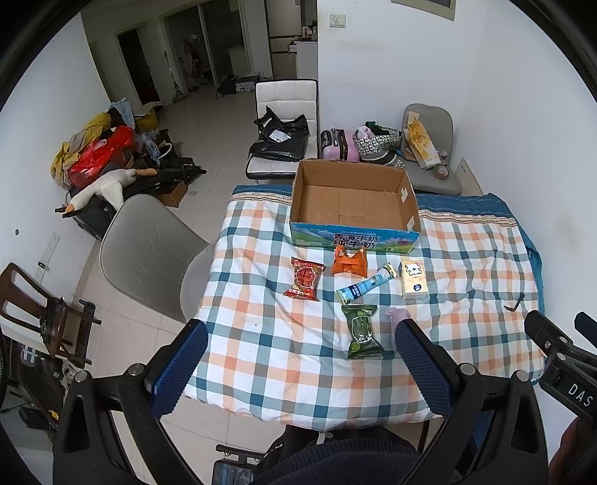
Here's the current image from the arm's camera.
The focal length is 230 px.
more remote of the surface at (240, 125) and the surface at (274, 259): The surface at (240, 125)
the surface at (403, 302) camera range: 518mm
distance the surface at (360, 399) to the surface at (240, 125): 2785mm
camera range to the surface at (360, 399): 404mm
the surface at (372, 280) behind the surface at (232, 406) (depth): 127mm
